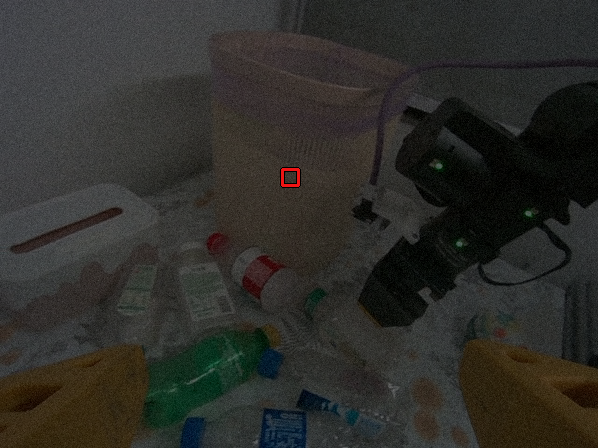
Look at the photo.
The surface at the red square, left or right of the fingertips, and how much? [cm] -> Left: 1.2 cm.
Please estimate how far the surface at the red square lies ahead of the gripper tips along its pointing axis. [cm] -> 37.5 cm.
